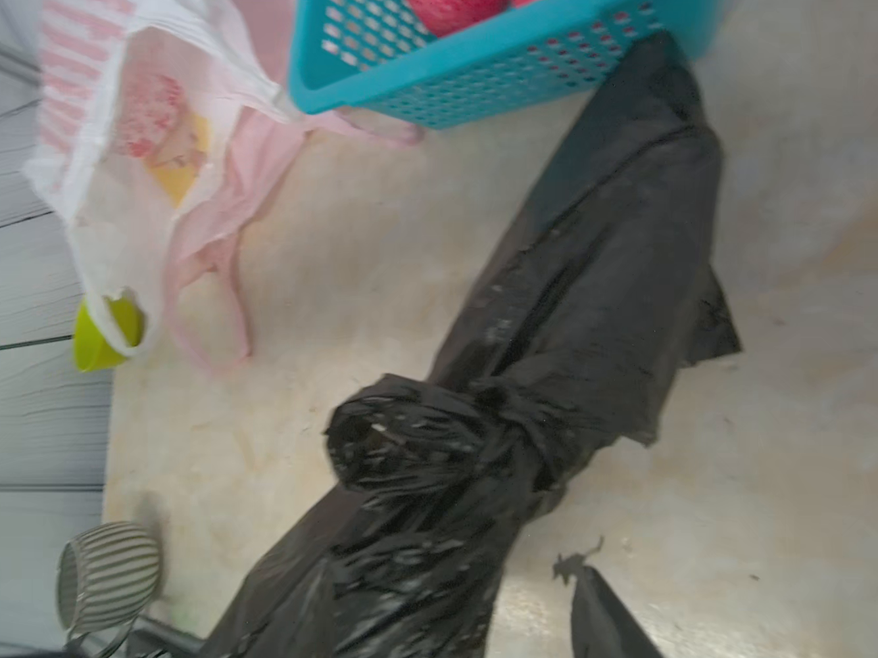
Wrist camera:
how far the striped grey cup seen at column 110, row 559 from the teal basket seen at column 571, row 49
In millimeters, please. 590 mm
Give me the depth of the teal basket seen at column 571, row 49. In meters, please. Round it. 0.21 m
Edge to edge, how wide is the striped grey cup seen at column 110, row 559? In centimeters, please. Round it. 10 cm
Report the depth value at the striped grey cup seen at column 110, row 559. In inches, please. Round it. 18 in
